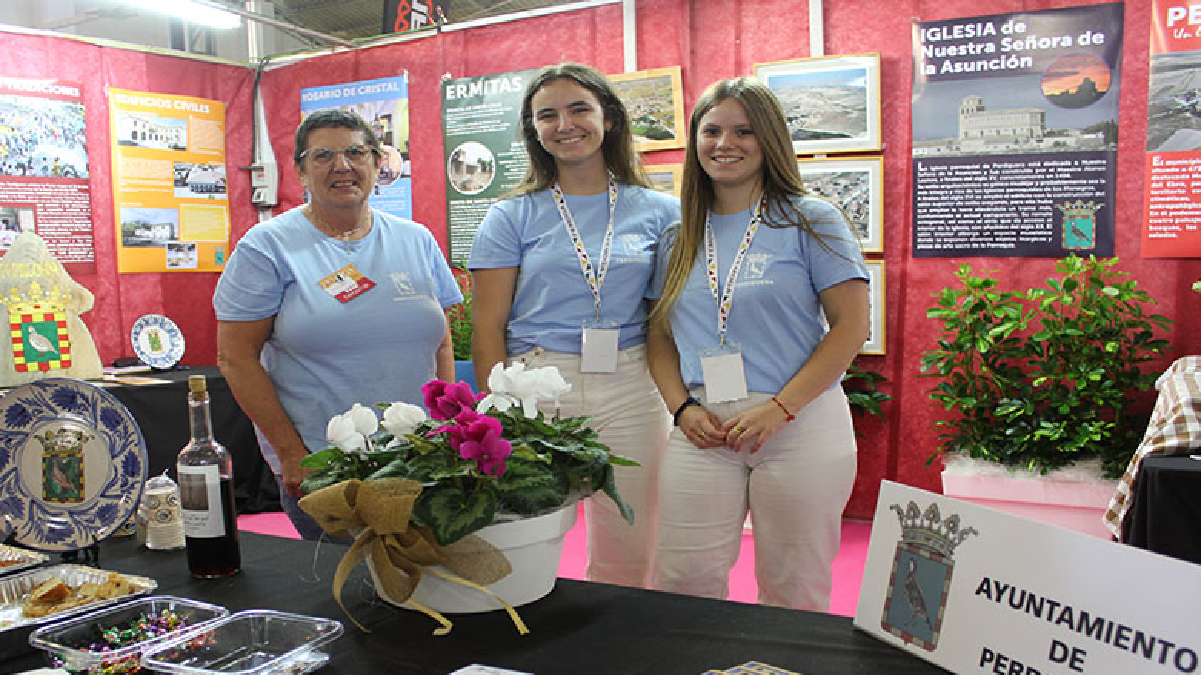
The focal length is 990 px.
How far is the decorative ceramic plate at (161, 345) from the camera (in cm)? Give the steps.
Edge pixels: (157, 313), (157, 369)
True size ≈ 28.8 cm
Size in the image = 369 - 313 = 56 px
Depth = focal length * true size / size in the image = 990 * 28.8 / 56 = 509.1 cm
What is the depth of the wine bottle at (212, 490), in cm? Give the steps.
Edge pixels: (195, 375), (214, 579)
True size ≈ 32.4 cm
Size in the image = sqrt((214 - 195)^2 + (579 - 375)^2) = 205 px
Depth = focal length * true size / size in the image = 990 * 32.4 / 205 = 156.5 cm
